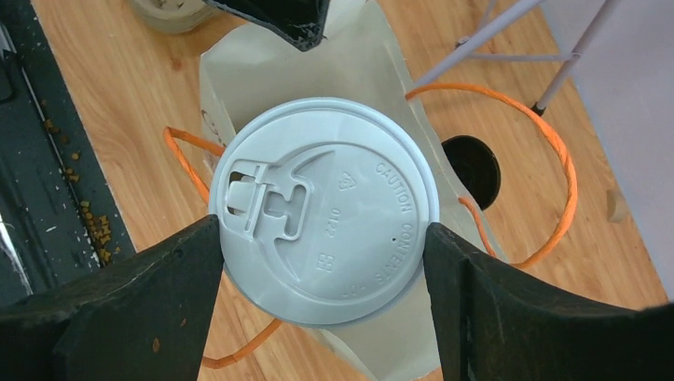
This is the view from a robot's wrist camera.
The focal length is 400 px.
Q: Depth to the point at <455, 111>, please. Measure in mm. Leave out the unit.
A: 580
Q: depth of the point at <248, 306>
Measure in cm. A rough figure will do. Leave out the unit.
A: 46
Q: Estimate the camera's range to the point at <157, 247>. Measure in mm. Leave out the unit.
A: 112
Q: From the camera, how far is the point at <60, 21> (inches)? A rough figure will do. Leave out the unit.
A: 17
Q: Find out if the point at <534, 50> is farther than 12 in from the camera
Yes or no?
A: yes
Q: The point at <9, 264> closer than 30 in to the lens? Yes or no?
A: yes
